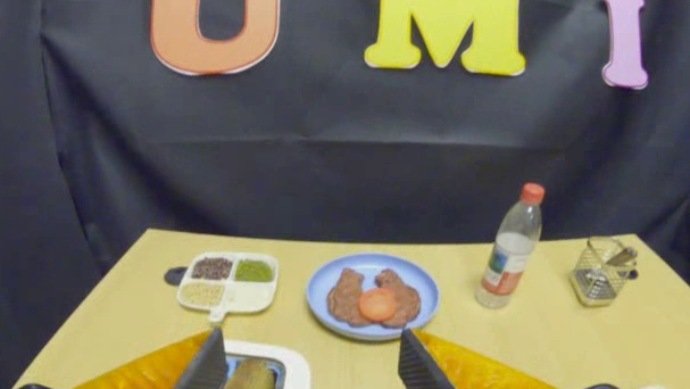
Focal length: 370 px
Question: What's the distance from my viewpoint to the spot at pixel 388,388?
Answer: 40.1 cm

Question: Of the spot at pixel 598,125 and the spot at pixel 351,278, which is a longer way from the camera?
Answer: the spot at pixel 598,125

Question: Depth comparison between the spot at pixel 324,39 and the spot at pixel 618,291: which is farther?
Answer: the spot at pixel 324,39

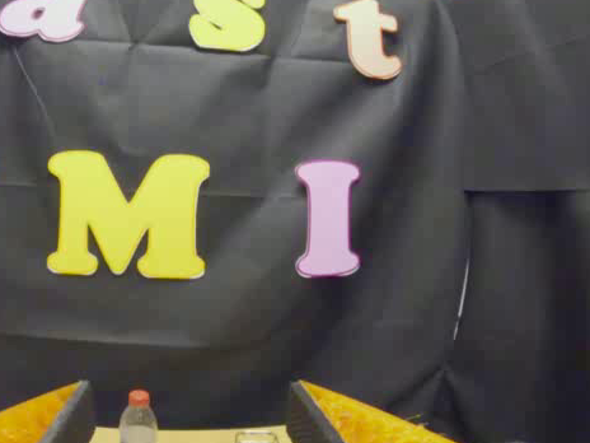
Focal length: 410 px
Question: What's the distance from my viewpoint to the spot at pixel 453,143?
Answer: 106.1 cm

